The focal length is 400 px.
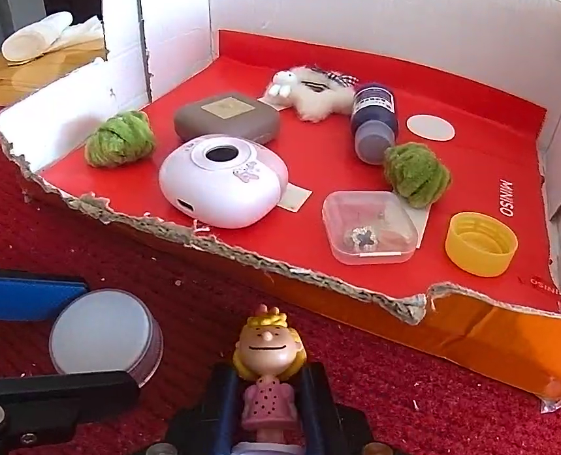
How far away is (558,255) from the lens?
16.5cm

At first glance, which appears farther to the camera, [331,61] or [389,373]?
[331,61]

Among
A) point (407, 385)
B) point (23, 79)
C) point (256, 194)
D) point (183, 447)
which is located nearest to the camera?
point (183, 447)

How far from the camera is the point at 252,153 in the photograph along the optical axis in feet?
0.538

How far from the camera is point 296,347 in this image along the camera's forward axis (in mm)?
116

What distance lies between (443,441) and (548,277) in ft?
0.300

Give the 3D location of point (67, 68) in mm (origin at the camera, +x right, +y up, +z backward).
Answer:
(-218, 173, -358)

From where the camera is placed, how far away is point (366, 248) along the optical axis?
14.7 centimetres

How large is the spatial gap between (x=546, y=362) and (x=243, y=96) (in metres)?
0.199

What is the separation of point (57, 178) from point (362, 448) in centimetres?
19.3

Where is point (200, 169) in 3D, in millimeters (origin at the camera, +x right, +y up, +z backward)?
(-31, 23, -156)

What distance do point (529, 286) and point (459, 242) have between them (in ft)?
0.122

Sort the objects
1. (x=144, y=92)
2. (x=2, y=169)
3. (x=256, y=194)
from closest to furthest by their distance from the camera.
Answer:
(x=256, y=194)
(x=2, y=169)
(x=144, y=92)

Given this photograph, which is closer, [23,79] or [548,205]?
[548,205]

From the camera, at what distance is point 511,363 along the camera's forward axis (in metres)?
0.102

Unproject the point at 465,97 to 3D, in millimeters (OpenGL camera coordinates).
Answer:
(129, 94, -253)

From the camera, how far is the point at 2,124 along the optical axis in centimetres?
16.4

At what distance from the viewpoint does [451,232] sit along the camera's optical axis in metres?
0.152

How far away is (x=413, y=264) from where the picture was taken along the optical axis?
0.502 feet

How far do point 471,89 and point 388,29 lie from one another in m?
0.070

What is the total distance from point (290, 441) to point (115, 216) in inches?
3.25

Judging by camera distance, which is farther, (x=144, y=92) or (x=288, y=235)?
(x=144, y=92)

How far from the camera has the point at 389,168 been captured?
7.42 inches
